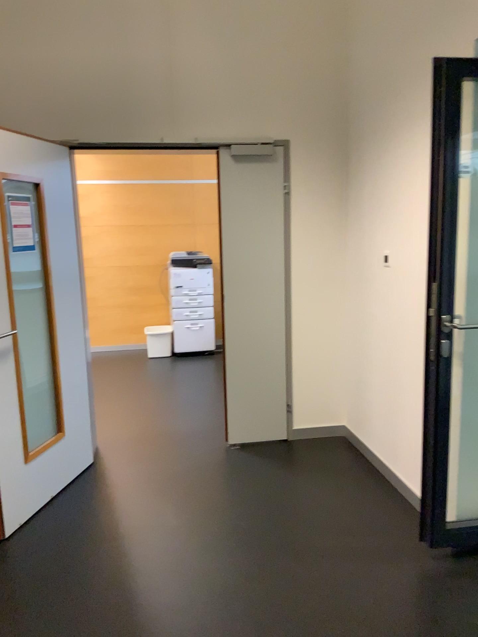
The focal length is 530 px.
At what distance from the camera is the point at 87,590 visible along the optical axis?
219cm

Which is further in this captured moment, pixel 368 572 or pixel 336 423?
pixel 336 423

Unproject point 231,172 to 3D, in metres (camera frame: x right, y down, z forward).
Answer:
(-0.04, -0.89, 3.38)

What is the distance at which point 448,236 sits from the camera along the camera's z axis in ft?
6.67

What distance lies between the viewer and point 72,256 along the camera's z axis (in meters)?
3.12

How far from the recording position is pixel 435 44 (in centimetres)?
237

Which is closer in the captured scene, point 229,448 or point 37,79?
point 37,79

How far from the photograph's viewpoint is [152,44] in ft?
10.5

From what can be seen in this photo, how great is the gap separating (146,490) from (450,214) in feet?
7.13

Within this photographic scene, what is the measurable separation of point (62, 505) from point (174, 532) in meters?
0.70

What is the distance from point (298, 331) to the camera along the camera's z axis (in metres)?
3.64

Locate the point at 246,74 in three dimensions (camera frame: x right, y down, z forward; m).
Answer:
(0.05, -1.49, 3.32)

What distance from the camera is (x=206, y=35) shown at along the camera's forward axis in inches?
128

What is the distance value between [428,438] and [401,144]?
1.50 metres

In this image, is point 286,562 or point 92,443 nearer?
point 286,562

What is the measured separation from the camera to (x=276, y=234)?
138 inches

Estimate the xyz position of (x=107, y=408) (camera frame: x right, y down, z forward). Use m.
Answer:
(-1.09, 0.80, 4.41)

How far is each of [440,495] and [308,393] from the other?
1.55 m

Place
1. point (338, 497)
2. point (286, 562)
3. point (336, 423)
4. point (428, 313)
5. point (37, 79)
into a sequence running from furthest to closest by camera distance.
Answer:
point (336, 423) > point (37, 79) > point (338, 497) > point (286, 562) > point (428, 313)

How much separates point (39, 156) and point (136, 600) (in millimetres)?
2200

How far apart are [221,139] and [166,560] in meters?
2.42

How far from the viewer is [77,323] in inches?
125

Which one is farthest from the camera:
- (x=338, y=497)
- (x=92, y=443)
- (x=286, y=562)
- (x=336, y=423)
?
(x=336, y=423)
